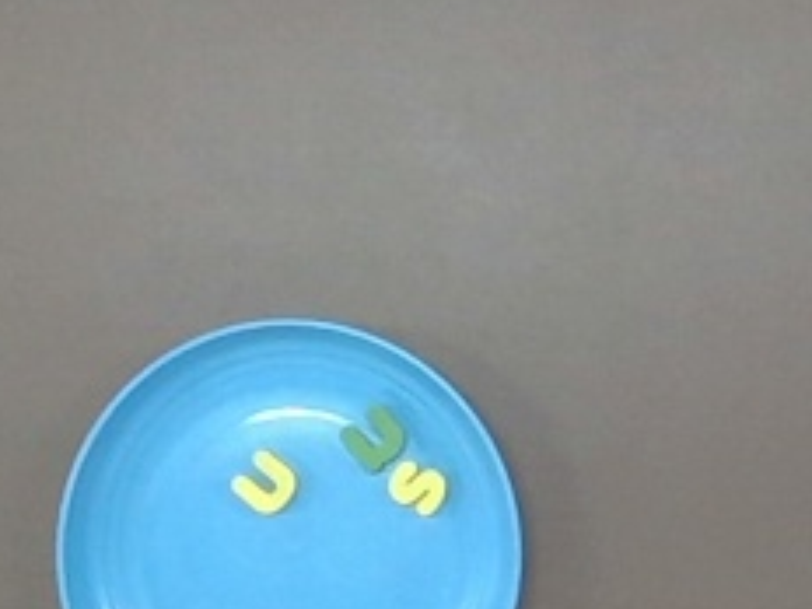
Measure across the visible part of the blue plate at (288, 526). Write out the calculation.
Physical size: about 19.7 cm
Edges: (57, 556), (519, 556)
Size in pixels = 519 - 57 = 462 px
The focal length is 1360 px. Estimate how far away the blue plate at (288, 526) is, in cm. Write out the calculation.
Distance = focal length * physical size / size in pixels = 1360 * 19.7 / 462 = 58.0 cm
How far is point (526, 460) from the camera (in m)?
0.59
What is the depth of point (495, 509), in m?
0.58
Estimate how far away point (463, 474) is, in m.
0.59
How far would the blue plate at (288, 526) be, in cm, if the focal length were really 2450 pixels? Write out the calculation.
Distance = focal length * physical size / size in pixels = 2450 * 19.7 / 462 = 104.5 cm
